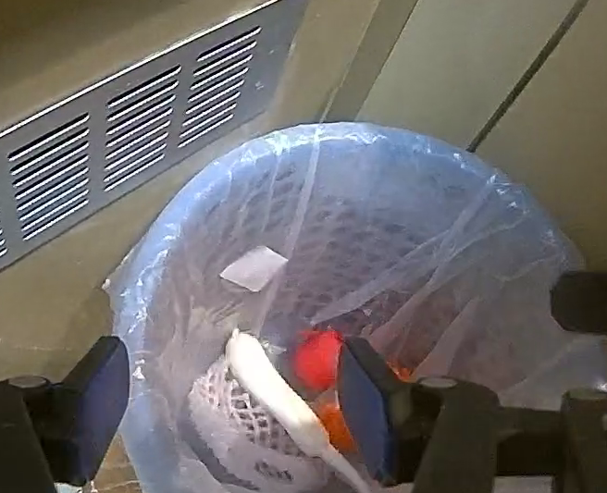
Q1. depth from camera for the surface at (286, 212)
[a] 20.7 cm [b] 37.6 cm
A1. [b]

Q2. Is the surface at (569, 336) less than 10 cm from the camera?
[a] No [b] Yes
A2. [a]

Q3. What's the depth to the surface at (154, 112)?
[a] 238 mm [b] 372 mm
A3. [a]

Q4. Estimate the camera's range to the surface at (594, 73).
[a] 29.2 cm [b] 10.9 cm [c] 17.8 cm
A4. [a]

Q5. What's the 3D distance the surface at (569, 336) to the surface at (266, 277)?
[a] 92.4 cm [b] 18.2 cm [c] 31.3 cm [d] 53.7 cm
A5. [b]

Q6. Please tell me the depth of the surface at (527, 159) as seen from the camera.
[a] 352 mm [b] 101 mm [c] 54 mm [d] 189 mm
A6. [a]

